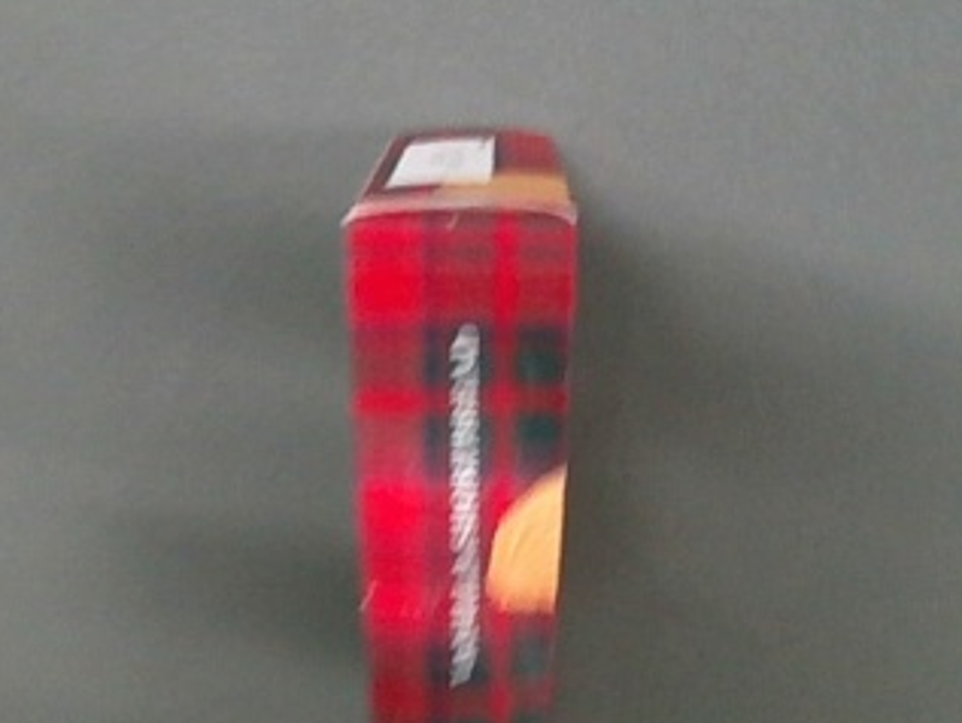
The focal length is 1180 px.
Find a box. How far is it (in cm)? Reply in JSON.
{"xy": [465, 214], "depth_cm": 21.3}
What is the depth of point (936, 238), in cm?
30.3
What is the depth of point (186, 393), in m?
0.33
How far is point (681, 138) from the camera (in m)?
0.30
